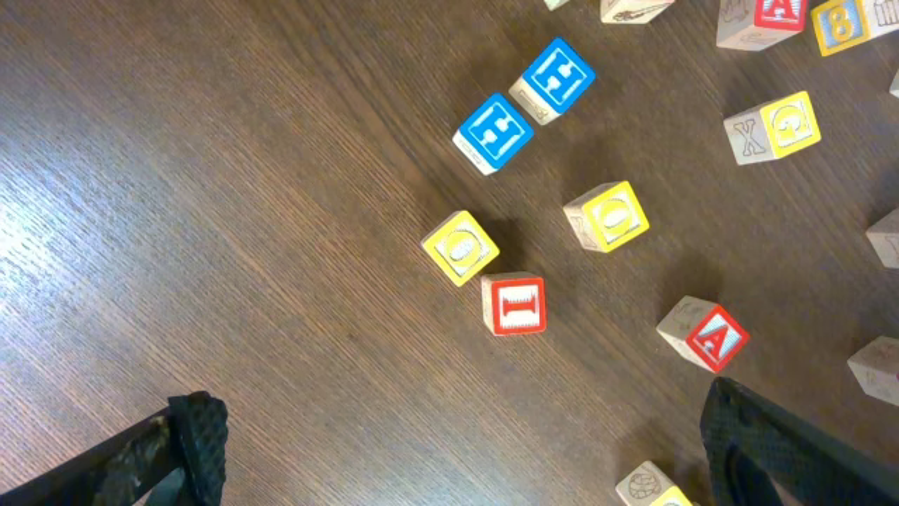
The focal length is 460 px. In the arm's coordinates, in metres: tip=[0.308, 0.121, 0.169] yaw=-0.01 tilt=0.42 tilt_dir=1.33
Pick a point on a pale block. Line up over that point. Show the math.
Pale block: pixel (873, 363)
Where the gripper would land: (418, 295)
Offset right in the picture ≈ 0.294 m
Offset up in the picture ≈ -0.046 m
Picture right, in the arm's axes = (cos(yaw), sin(yaw)) = (cos(-0.01), sin(-0.01)) = (1.000, -0.010)
Picture up, in the arm's axes = (-sin(yaw), cos(yaw)) = (0.010, 1.000)
Move = offset right × picture right + offset up × picture up = 0.294 × (1.000, -0.010) + (-0.046) × (0.010, 1.000) = (0.294, -0.049) m
New position = tip + move = (0.308, 0.121) + (0.294, -0.049) = (0.602, 0.072) m
Length of the move = √(0.294² + (-0.049)²) = 0.298 m
Lined up before moving (within 0.02 m)? 0.298 ≥ 0.02, so no
